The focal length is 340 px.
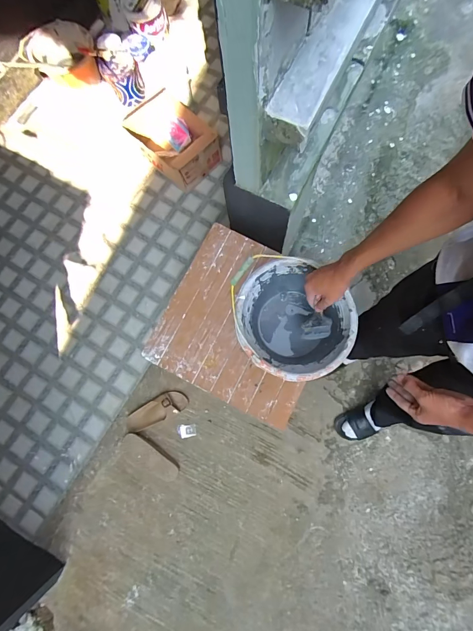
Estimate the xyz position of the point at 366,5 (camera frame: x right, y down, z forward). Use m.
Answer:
(0.285, -0.676, 0.686)

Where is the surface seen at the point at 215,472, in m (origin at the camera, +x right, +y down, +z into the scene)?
(-0.074, 0.609, 1.357)

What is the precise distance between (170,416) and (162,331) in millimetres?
527

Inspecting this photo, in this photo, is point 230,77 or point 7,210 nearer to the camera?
point 230,77

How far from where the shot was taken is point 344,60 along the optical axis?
65.9 centimetres

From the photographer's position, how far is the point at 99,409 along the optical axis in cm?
140.7

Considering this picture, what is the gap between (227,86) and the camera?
61.1 cm

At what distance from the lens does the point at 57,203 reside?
5.180 feet

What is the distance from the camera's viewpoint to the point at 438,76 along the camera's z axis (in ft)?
5.324

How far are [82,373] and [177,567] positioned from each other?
818 mm

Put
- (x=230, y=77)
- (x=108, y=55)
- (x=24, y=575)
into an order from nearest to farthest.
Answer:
1. (x=230, y=77)
2. (x=24, y=575)
3. (x=108, y=55)

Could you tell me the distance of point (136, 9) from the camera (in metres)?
1.485

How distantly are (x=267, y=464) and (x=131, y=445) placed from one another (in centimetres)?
52.7

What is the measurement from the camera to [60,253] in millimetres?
1535

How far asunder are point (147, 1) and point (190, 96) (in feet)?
1.370

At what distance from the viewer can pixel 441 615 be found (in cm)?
120.1

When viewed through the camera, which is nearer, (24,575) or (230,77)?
(230,77)

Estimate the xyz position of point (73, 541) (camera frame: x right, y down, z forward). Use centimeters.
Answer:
(-59.8, 83.9, 134.6)

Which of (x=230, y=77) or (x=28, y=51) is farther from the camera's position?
(x=28, y=51)

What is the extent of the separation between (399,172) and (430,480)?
52.17 inches

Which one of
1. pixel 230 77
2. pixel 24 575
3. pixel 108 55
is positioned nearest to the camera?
pixel 230 77

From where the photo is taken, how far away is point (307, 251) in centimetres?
142.8

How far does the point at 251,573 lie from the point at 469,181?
1.459m
